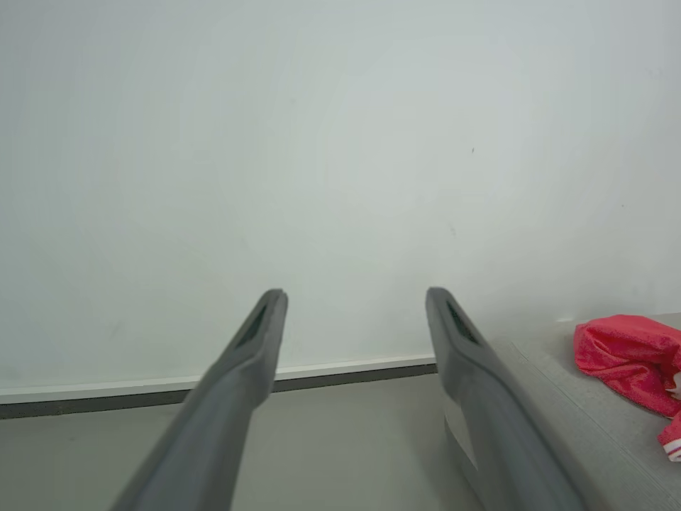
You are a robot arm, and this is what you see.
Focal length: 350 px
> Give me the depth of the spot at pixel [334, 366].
About 32.1 inches
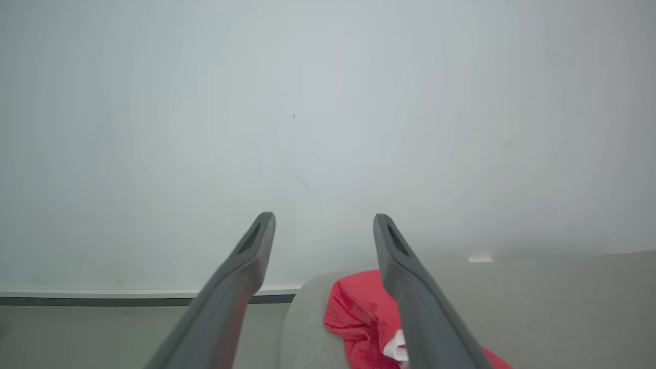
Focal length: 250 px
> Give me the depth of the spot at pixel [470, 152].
About 25.3 inches
